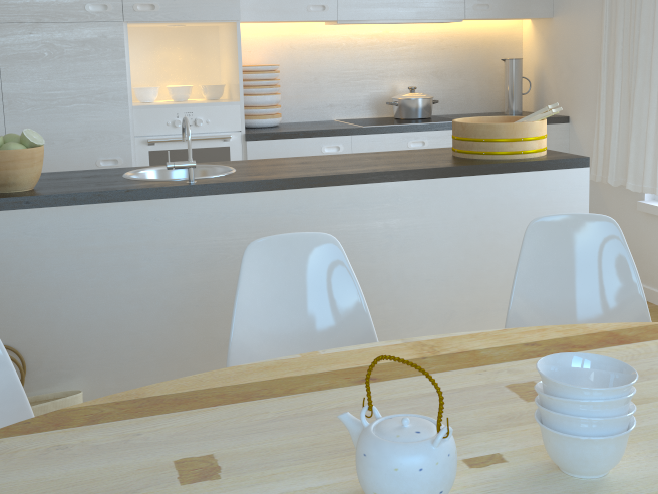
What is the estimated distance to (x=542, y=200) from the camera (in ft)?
11.0

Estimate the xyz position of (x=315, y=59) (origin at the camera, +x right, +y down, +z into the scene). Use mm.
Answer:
(-83, -1151, 5409)

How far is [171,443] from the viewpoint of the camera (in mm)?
1529

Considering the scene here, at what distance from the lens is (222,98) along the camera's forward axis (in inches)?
202

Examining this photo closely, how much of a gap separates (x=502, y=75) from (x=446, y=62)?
41 centimetres

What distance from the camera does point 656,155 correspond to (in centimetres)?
439

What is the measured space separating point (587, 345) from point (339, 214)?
1.34 m

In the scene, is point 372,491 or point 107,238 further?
point 107,238

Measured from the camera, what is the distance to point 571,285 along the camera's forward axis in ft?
8.24

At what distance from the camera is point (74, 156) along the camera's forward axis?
4555 millimetres

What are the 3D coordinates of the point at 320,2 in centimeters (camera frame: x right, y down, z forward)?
(-5, -138, 496)

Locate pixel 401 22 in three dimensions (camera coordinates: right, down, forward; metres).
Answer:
(0.43, -1.32, 5.14)

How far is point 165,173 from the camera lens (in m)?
3.42

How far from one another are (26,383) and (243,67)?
8.62ft

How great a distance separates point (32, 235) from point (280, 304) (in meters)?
0.96

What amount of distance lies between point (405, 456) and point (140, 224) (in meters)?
1.88

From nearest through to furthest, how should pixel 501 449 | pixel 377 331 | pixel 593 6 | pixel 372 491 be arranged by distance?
pixel 372 491, pixel 501 449, pixel 377 331, pixel 593 6

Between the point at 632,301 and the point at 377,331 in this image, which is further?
the point at 377,331

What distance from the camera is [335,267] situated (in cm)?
238

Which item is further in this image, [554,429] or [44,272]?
[44,272]

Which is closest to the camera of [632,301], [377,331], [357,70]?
[632,301]

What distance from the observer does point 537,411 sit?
139 centimetres

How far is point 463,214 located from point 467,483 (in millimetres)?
1986
